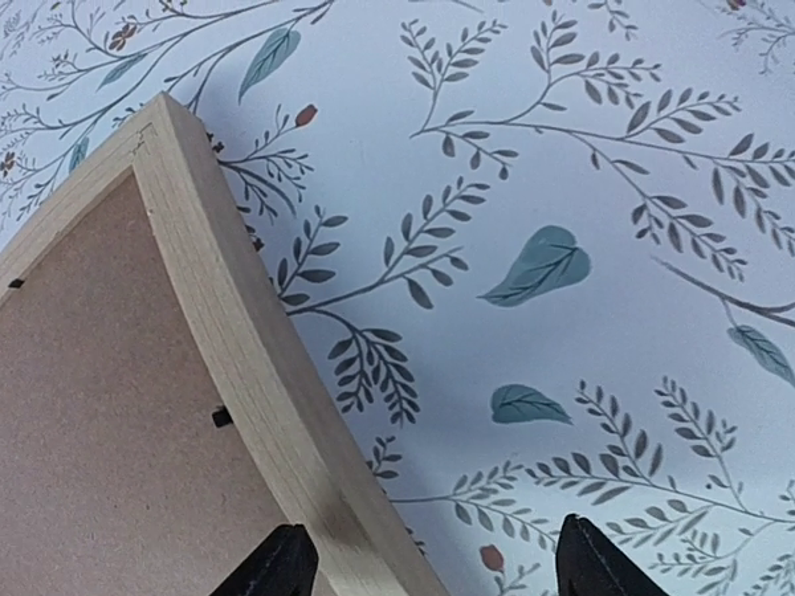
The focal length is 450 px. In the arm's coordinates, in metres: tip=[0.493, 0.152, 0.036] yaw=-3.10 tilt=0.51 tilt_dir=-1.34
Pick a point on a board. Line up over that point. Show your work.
Board: at (107, 439)
Spot straight below the gripper: (443, 501)
Offset right in the picture ~ -0.105 m
Offset up in the picture ~ 0.016 m
Picture right, in the arm's axes = (cos(yaw), sin(yaw)) = (cos(-3.10), sin(-3.10)) = (-0.999, -0.042)
Picture up, in the arm's axes = (-sin(yaw), cos(yaw)) = (0.042, -0.999)
Move = offset right * picture right + offset up * picture up = -0.105 * (-0.999, -0.042) + 0.016 * (0.042, -0.999) = (0.106, -0.012) m
Goal = tip + move = (0.493, 0.152) + (0.106, -0.012) = (0.599, 0.140) m
Distance to move = sqrt(0.106**2 + (-0.012)**2) = 0.107 m
Lined up already (within 0.02 m)? 0.107 >= 0.02, so no
